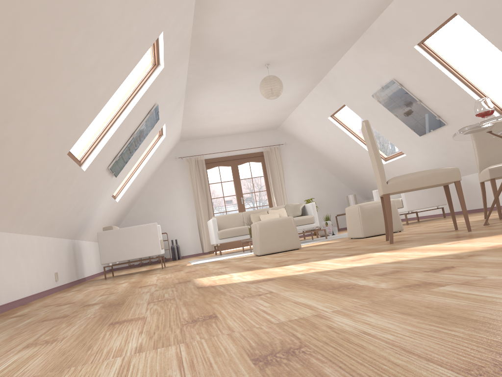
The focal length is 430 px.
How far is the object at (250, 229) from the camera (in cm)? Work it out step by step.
Edge pixels: (249, 215), (249, 238)
Physical size ~ 34.6 cm
Size in pixels = 238 - 215 = 23 px
Distance = focal length * physical size / size in pixels = 430 * 34.6 / 23 = 646.9 cm
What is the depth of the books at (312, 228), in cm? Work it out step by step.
Edge pixels: (302, 228), (324, 228)
Physical size ~ 33.9 cm
Size in pixels = 324 - 302 = 22 px
Distance = focal length * physical size / size in pixels = 430 * 33.9 / 22 = 662.6 cm
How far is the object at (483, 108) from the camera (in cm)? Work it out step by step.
Edge pixels: (485, 97), (485, 118)
Physical size ~ 15.9 cm
Size in pixels = 118 - 97 = 21 px
Distance = focal length * physical size / size in pixels = 430 * 15.9 / 21 = 325.6 cm
